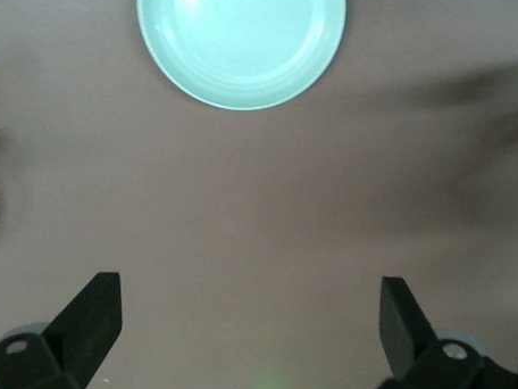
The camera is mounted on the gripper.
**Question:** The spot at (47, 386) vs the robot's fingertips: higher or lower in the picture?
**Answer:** Lower.

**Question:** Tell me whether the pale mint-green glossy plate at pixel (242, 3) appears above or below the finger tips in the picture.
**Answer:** Above.

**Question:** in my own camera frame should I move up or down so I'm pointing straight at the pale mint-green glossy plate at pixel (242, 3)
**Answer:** Up.

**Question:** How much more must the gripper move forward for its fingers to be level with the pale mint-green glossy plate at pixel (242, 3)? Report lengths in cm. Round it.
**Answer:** Around 29 centimeters.

